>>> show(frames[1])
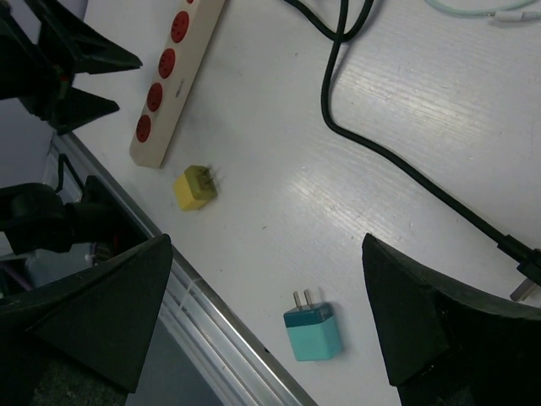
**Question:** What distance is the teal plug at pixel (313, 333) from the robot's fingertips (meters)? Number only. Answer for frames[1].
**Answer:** 0.175

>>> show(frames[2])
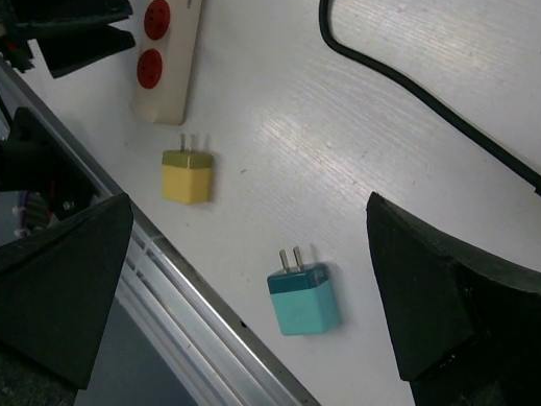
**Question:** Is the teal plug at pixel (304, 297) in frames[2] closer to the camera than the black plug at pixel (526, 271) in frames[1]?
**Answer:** no

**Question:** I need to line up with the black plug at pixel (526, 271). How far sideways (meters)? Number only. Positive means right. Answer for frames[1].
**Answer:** 0.155

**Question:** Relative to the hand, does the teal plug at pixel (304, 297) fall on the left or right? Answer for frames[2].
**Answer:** right

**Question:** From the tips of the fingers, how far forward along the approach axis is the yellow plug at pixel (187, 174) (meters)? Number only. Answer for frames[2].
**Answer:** 0.130

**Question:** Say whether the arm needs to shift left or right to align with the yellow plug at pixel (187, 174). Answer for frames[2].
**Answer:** left

